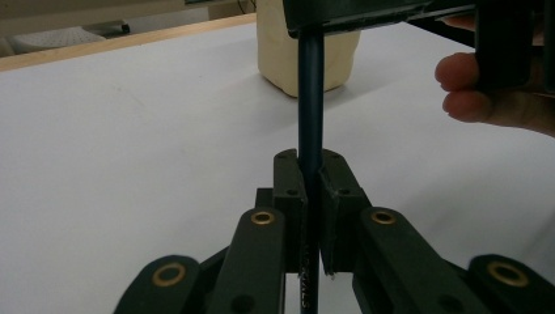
**Depth reading at the dark blue handle seen at column 310, row 98?
[A] 8 cm [B] 13 cm**
A

**What is the Euclidean distance between the dark blue handle seen at column 310, row 98 and the spot at pixel column 405, row 242? No need to be exact.**
4 cm

**Which one is closer to the lens, the spot at pixel column 405, row 242 or the spot at pixel column 275, row 96, in this image?
[A] the spot at pixel column 405, row 242 [B] the spot at pixel column 275, row 96**
A

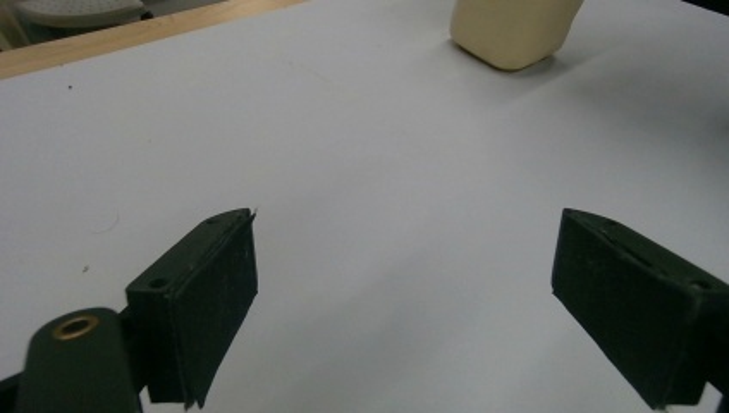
**Depth reading at the cup seen at column 513, row 33?
[A] 28 cm [B] 16 cm**
A

**What is the Euclidean distance between the cup seen at column 513, row 33 and the spot at pixel column 116, row 298?
[A] 134 cm [B] 31 cm [C] 15 cm [D] 64 cm**
B

**Which one is closer to the lens, the spot at pixel column 650, row 80 or the spot at pixel column 116, row 298, in this image?
[A] the spot at pixel column 116, row 298 [B] the spot at pixel column 650, row 80**
A

